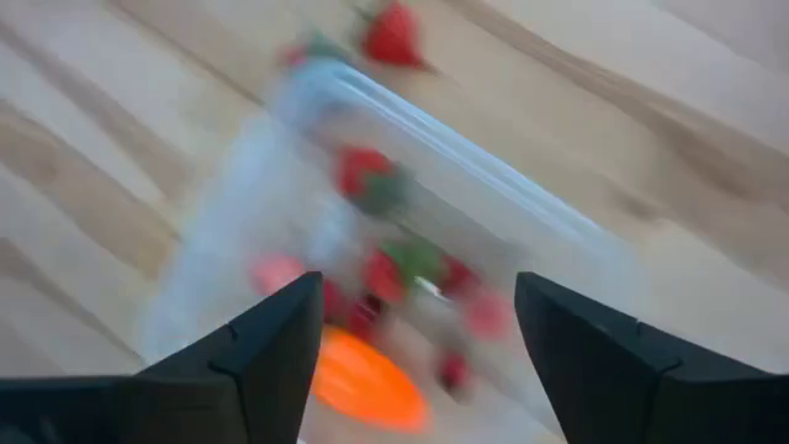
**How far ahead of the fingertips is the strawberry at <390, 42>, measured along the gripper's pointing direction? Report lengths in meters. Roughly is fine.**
0.15m

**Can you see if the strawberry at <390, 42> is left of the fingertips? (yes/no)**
yes

